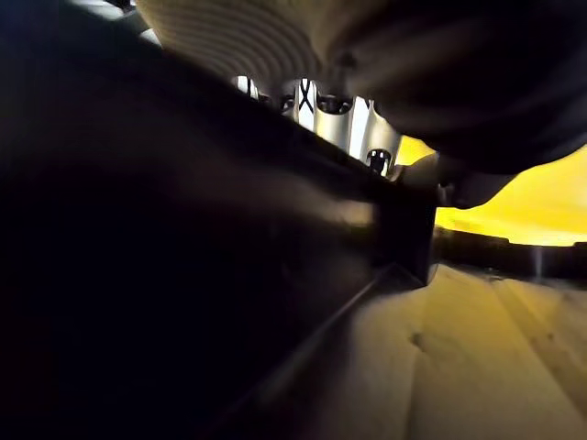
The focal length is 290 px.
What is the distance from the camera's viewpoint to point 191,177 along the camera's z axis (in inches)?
2.75

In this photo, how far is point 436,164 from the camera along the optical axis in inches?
4.08

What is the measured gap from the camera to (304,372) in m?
0.092

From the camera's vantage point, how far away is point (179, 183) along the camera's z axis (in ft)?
0.223

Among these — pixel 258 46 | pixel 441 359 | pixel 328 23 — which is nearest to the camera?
pixel 328 23

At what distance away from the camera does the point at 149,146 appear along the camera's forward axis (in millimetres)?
62

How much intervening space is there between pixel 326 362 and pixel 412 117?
73 millimetres

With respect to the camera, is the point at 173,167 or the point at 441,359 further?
the point at 441,359

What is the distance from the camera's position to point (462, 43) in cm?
4.7

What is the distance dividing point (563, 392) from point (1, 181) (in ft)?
0.478

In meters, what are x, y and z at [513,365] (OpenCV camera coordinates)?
(0.073, 0.044, 0.099)

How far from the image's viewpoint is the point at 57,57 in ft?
0.113

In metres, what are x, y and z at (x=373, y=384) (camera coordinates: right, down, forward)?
(0.023, 0.047, 0.091)

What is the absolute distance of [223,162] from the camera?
0.076 metres

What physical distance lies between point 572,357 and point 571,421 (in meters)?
0.043

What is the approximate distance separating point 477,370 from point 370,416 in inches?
1.93

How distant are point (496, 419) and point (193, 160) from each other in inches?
4.12

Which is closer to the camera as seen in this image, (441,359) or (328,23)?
(328,23)

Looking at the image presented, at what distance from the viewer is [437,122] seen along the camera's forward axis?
0.063m

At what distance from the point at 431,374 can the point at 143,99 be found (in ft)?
0.372

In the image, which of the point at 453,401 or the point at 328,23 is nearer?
the point at 328,23

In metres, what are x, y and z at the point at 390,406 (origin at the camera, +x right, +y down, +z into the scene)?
(0.024, 0.046, 0.077)

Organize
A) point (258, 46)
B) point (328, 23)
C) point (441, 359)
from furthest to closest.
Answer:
point (441, 359) > point (258, 46) > point (328, 23)
